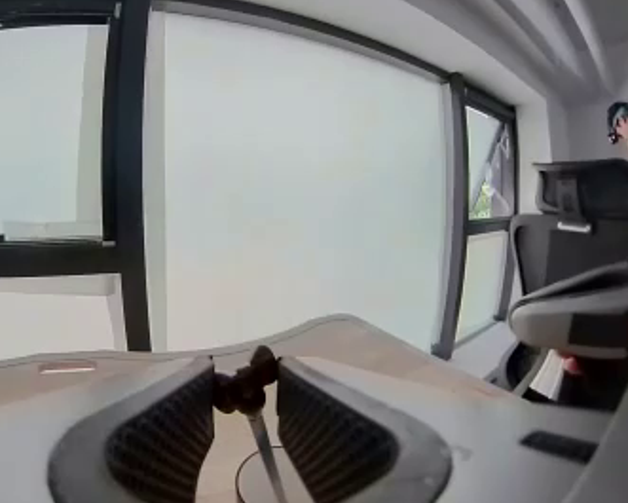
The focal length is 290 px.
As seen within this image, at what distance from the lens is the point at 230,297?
3.340ft

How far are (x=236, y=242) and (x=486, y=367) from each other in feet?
5.69

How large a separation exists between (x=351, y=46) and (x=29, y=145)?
1330 millimetres

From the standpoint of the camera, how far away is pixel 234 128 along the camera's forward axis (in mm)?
921

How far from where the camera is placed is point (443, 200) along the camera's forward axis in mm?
1667

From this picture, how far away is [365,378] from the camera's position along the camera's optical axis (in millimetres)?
84

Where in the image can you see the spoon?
(264, 454)

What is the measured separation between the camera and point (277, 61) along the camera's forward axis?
971 millimetres

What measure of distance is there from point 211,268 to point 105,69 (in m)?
0.74

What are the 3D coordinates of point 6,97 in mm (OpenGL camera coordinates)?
(-897, 452, -466)

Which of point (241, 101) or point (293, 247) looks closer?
point (241, 101)

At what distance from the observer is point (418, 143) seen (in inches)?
58.18

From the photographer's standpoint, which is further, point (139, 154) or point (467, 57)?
point (467, 57)

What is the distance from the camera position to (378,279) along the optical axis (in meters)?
1.44

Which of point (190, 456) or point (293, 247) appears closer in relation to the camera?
point (190, 456)

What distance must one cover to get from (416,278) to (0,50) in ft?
6.76

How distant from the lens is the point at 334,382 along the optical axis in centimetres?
8.2

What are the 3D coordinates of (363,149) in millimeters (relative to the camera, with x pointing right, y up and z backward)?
(234, 455, -1262)
